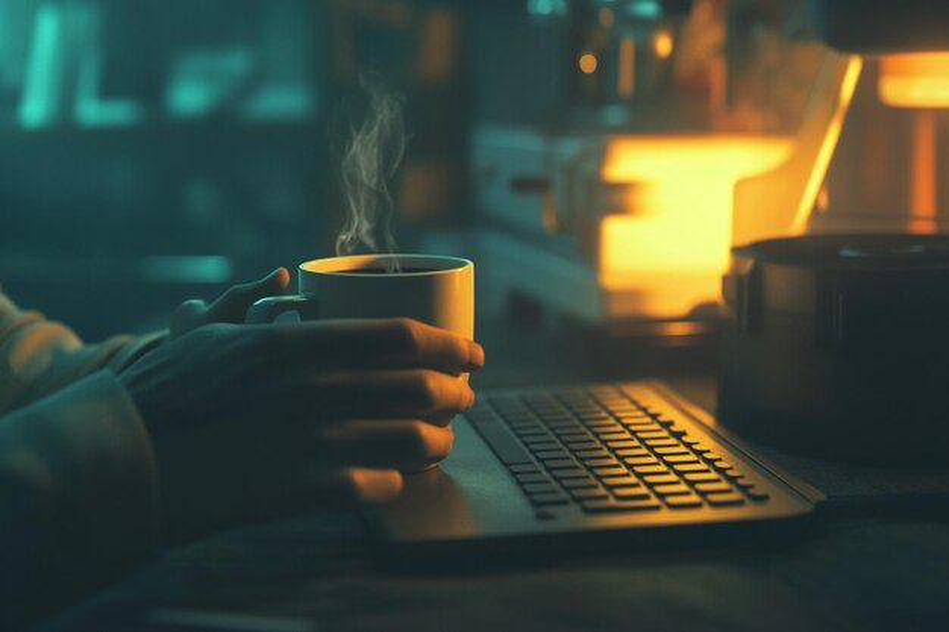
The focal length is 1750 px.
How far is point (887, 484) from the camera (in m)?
0.91
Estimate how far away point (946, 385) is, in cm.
92.3
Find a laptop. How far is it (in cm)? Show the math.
Location: (587, 481)
Opposite edges: (369, 513), (814, 490)
Size in pixels = sqrt((814 - 369)^2 + (513 - 490)^2) = 446 px
Actual size ≈ 22.3 cm
Distance from the camera = focal length * actual size / size in pixels = 1750 * 22.3 / 446 = 87.5 cm
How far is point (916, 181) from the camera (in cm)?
112.1
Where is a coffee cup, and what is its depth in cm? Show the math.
Location: (381, 291)
Opposite edges: (247, 312), (472, 288)
Size in pixels = sqrt((472 - 247)^2 + (312 - 288)^2) = 226 px
Actual size ≈ 11.7 cm
Distance from the camera = focal length * actual size / size in pixels = 1750 * 11.7 / 226 = 90.6 cm
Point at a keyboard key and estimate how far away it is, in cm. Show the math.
Location: (619, 505)
Opposite edges: (581, 505), (660, 505)
Size in pixels = 660 - 581 = 79 px
Actual size ≈ 3.8 cm
Distance from the camera = focal length * actual size / size in pixels = 1750 * 3.8 / 79 = 84.2 cm
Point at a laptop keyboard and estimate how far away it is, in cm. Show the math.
Location: (608, 453)
Opposite edges: (466, 414), (766, 493)
Size in pixels = sqrt((766 - 466)^2 + (493 - 414)^2) = 310 px
Actual size ≈ 16.4 cm
Distance from the camera = focal length * actual size / size in pixels = 1750 * 16.4 / 310 = 92.6 cm
